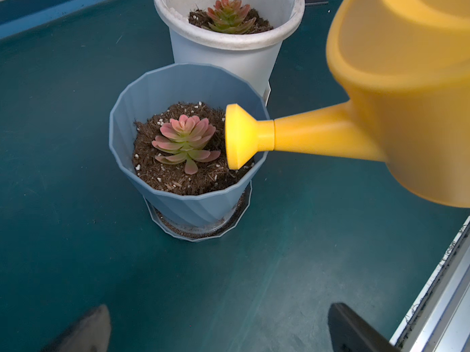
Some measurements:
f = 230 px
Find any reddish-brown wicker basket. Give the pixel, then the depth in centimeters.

I can't spot any reddish-brown wicker basket.

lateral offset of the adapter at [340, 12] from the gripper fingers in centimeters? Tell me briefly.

I don't see the adapter anywhere in the frame.

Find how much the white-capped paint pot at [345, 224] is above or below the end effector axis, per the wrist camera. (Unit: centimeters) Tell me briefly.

There isn't a white-capped paint pot in this view.

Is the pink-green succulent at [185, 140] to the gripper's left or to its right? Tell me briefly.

That's left.

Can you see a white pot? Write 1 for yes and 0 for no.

1

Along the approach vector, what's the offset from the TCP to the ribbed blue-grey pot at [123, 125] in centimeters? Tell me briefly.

I'd say 14.3 cm.

